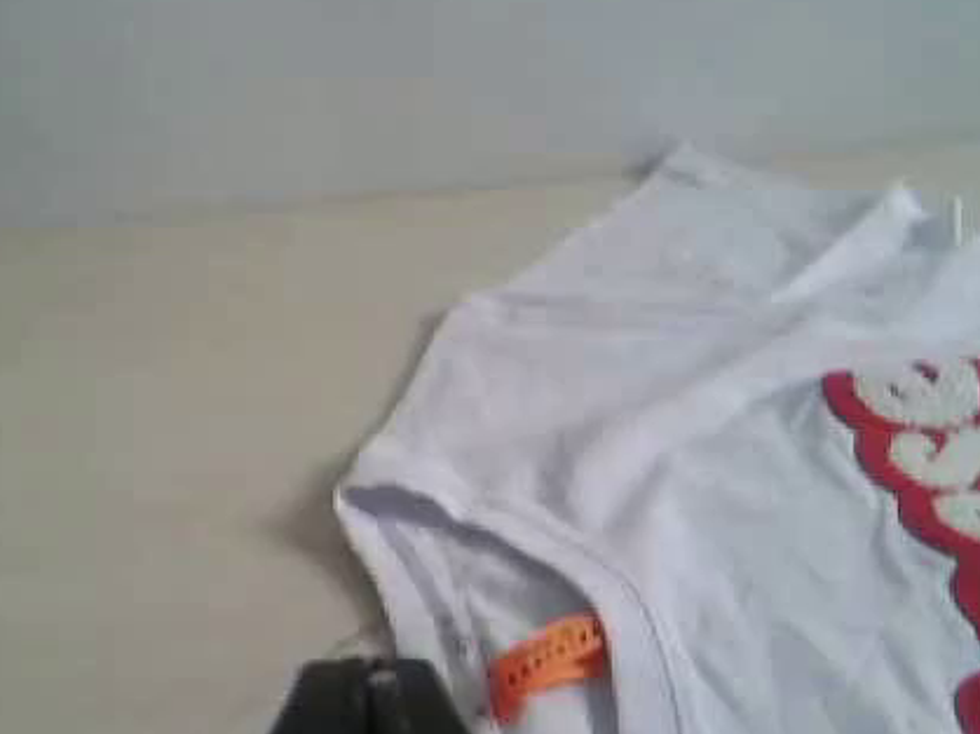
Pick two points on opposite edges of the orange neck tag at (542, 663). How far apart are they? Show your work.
True span ≈ 1.7 cm
Edges: (529, 638), (556, 688)
Span in pixels = sqrt((556 - 529)^2 + (688 - 638)^2) = 57 px
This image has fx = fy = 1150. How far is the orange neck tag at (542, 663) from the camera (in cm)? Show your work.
Depth = focal length * true span / span in pixels = 1150 * 1.7 / 57 = 34.3 cm
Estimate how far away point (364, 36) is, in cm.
62.9
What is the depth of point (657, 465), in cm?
44.8
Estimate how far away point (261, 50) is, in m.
0.631
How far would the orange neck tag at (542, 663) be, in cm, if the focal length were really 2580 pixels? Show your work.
Depth = focal length * true span / span in pixels = 2580 * 1.7 / 57 = 76.9 cm
